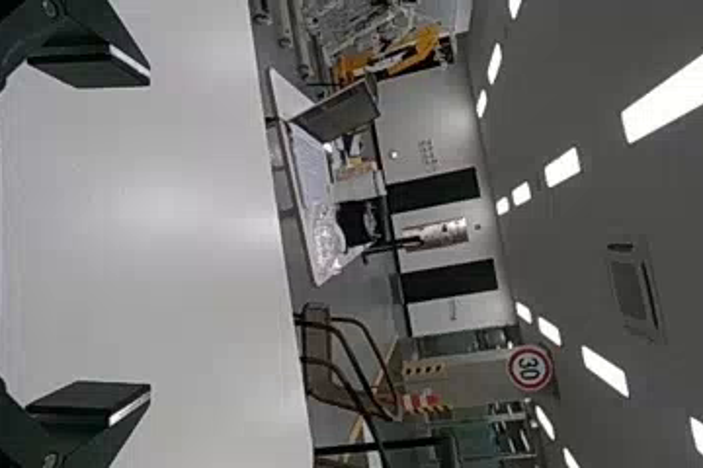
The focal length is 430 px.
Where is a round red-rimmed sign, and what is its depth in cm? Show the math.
Position in the image: (528, 365)
Edges: (530, 346), (530, 390)
Span in the image = 390 - 346 = 44 px
Actual span ≈ 47.9 cm
Distance from the camera = focal length × actual span / span in the image = 430 × 47.9 / 44 = 468.1 cm
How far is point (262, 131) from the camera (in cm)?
63.2
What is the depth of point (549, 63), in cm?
486.8
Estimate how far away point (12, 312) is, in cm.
23.0
